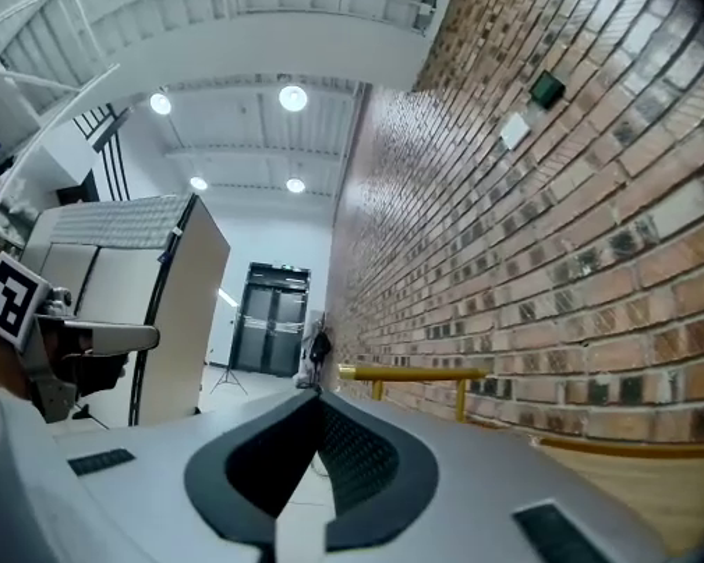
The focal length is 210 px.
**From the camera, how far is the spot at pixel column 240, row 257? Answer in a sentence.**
The spot at pixel column 240, row 257 sits about 19.0 ft away.

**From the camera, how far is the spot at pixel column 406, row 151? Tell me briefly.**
Approximately 4.3 ft.

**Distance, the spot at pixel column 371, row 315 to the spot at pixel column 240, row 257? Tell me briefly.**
Roughly 18.2 ft.

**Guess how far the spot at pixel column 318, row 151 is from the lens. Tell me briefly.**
17.5 ft or so.

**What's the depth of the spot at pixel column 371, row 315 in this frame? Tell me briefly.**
Depth: 5.4 ft.

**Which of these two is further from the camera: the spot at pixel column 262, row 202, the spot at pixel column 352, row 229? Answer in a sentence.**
The spot at pixel column 262, row 202 is the farther one.

